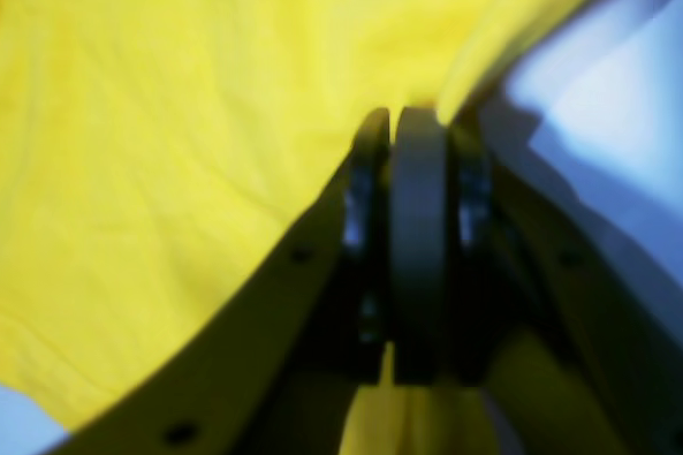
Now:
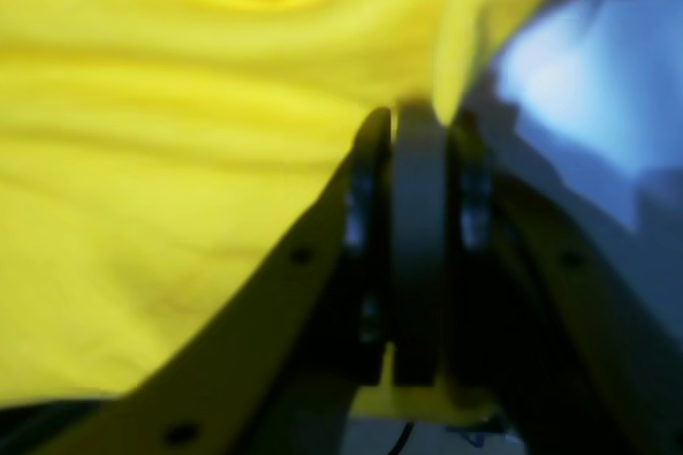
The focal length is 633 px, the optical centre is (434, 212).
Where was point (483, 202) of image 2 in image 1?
on the gripper
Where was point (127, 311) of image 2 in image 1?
out of view
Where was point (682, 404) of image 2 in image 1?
on the gripper
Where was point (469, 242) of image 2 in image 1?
on the gripper
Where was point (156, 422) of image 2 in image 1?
on the gripper
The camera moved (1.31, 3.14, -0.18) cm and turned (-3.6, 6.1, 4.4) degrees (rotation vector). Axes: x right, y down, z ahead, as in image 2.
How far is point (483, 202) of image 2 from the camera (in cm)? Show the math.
In image 1: it moves with the camera, so can't triangulate
Depth by eye: about 9.4 cm
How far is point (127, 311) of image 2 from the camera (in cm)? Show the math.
In image 1: out of view, so can't triangulate
Depth by eye: about 15.6 cm
